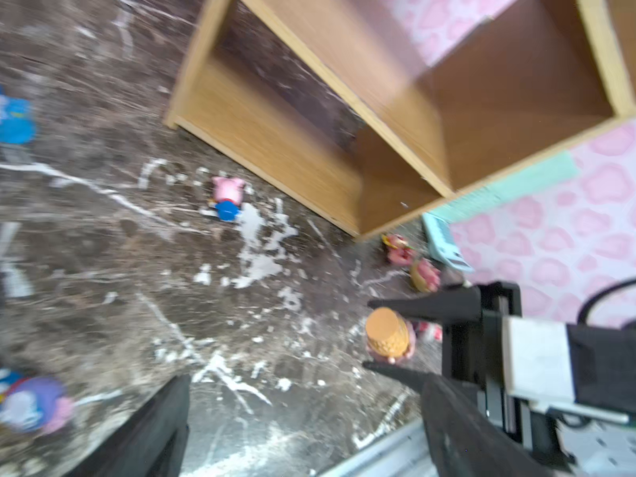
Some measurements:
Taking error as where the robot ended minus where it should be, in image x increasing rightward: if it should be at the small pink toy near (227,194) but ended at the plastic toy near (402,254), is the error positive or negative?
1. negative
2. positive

2

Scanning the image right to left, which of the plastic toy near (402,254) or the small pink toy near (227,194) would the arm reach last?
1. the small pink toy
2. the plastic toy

1

